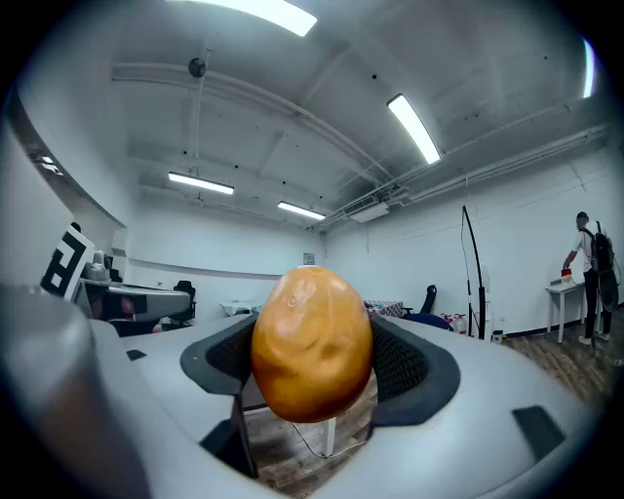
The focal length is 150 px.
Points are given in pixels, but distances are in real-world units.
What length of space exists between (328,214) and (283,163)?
75.02 inches

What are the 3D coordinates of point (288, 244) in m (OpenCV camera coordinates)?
(-0.822, -0.007, 5.010)

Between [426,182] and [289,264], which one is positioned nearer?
[426,182]

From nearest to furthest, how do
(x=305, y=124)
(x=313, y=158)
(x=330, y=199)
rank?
(x=305, y=124) < (x=313, y=158) < (x=330, y=199)

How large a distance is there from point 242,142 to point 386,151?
2855 mm

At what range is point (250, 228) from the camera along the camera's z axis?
4370 mm

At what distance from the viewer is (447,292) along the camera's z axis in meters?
2.40

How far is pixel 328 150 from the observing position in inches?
97.84

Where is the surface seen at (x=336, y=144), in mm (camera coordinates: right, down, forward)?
(462, -1871, 2468)

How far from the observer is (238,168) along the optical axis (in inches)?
114.92

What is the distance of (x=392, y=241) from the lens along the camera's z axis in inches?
143.85

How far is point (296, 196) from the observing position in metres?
4.03

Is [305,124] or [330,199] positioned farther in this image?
[330,199]

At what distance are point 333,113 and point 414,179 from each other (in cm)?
238.8

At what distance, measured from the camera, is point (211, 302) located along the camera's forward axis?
334.8 centimetres

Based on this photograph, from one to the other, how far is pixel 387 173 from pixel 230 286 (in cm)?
490.5

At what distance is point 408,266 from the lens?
3215mm

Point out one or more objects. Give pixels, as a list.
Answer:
- smooth orange-brown egg-shaped food [312, 343]
